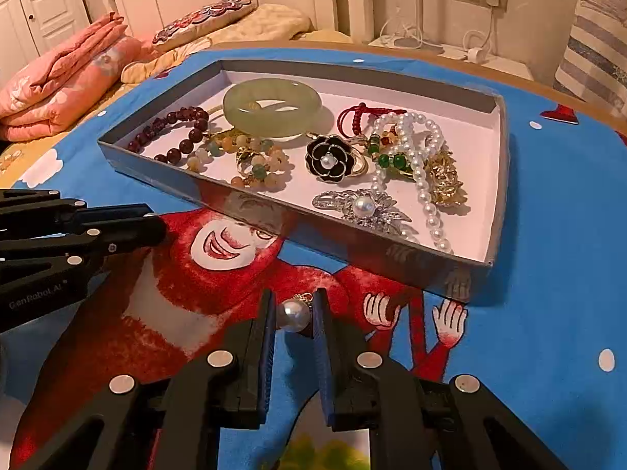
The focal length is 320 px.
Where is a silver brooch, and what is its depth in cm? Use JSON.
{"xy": [365, 208], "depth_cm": 15.2}
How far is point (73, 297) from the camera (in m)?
0.110
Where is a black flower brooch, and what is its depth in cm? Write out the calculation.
Pixel: (330, 159)
Opposite edges: (305, 159), (355, 159)
Apparent span = 355 - 305 = 50 px
Physical span ≈ 3.0 cm
Depth = focal length × physical span / apparent span = 320 × 3.0 / 50 = 19.2 cm
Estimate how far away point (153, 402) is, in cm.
6.5
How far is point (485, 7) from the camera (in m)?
0.650
